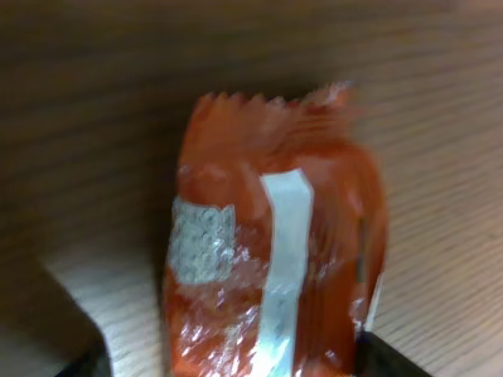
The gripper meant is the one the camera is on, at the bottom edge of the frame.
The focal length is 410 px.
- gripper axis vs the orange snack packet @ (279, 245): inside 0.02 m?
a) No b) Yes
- a
